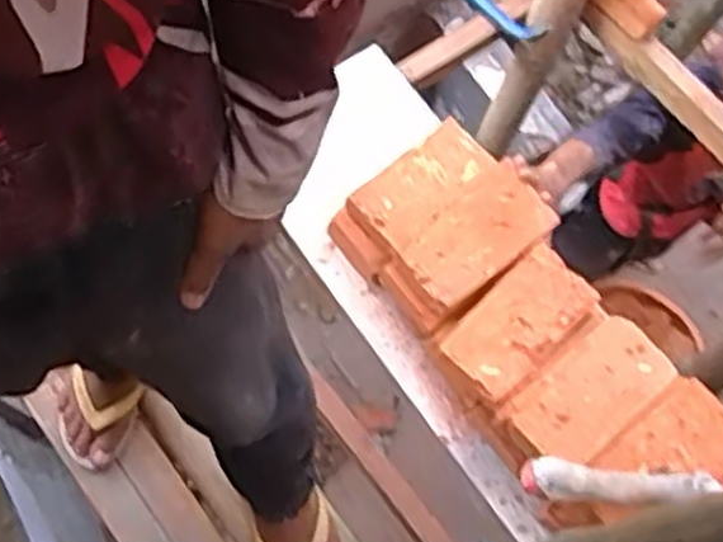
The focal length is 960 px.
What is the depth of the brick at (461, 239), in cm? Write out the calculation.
Edges: (402, 305), (533, 190)
True span ≈ 23.0 cm
Span in the image = sqrt((533 - 402)^2 + (305 - 190)^2) = 174 px
Distance = focal length * true span / span in the image = 960 * 23.0 / 174 = 126.9 cm
